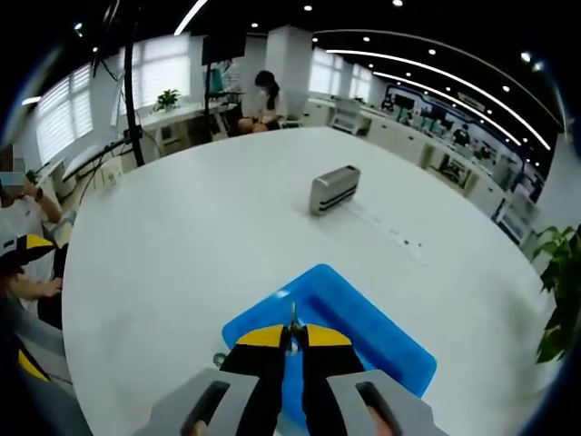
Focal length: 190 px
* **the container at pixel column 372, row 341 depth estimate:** 16.5 centimeters
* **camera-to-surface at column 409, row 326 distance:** 19.0 centimeters
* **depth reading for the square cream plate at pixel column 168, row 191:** Not in view
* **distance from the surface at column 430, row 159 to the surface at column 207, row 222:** 307.6 centimeters
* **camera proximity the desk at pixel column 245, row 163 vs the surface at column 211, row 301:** The surface at column 211, row 301
